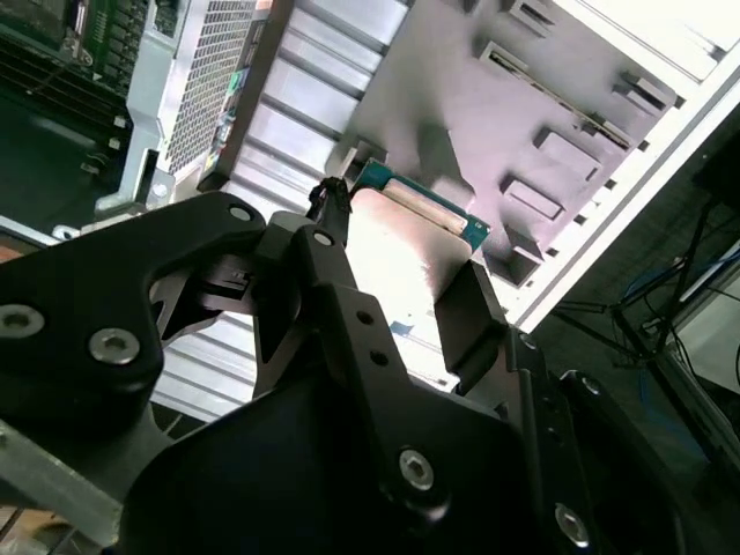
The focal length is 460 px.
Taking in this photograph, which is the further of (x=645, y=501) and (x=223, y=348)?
(x=223, y=348)

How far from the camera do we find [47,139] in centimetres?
37.0

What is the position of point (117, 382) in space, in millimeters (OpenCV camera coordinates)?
(-34, 14, 61)

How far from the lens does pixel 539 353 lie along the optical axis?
4.67 inches

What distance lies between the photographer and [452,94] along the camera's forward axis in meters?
0.37

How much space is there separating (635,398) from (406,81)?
1.70 metres

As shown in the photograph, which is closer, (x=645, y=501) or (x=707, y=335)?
(x=645, y=501)

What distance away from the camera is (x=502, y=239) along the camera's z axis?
1.431ft

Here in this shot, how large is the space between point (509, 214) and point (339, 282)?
35.4cm

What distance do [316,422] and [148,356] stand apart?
0.03m

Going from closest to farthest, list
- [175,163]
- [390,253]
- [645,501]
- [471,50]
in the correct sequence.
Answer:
[645,501]
[390,253]
[175,163]
[471,50]

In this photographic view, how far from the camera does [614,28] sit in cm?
34.3

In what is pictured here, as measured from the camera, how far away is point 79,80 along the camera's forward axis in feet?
1.20

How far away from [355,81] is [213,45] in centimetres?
14.2

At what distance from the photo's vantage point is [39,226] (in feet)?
0.90

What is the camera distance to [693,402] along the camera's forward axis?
3.278ft

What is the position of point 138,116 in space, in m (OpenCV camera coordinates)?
(-0.119, -0.082, 0.235)

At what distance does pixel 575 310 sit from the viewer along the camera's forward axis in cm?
140.5

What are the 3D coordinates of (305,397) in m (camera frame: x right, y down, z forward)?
(-0.011, 0.021, 0.077)

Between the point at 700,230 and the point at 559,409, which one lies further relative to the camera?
the point at 700,230

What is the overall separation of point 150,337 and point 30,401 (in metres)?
0.02

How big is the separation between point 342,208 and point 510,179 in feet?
1.01

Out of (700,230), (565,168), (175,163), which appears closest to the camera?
(175,163)
